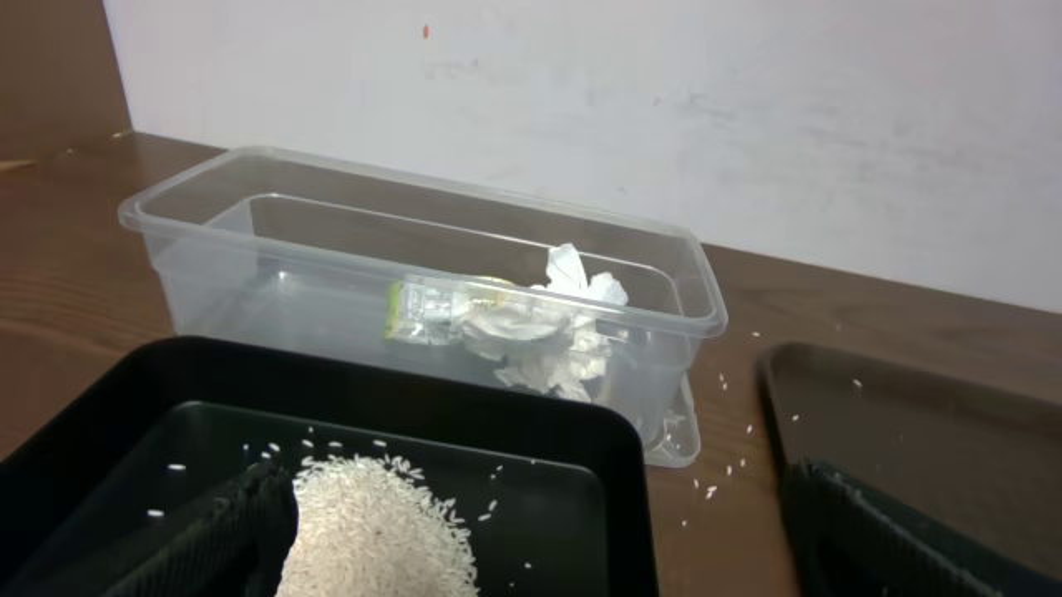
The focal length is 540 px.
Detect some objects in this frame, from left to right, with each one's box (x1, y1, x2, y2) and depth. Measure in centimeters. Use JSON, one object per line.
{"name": "black tray", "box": [0, 338, 657, 595], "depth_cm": 29.0}
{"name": "clear plastic container", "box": [119, 148, 727, 466], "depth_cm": 26.0}
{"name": "white rice pile", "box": [277, 456, 478, 597], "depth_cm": 25.4}
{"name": "crumpled white tissue", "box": [455, 244, 629, 401], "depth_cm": 28.0}
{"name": "dark brown tray", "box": [760, 345, 1062, 579], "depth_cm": 36.4}

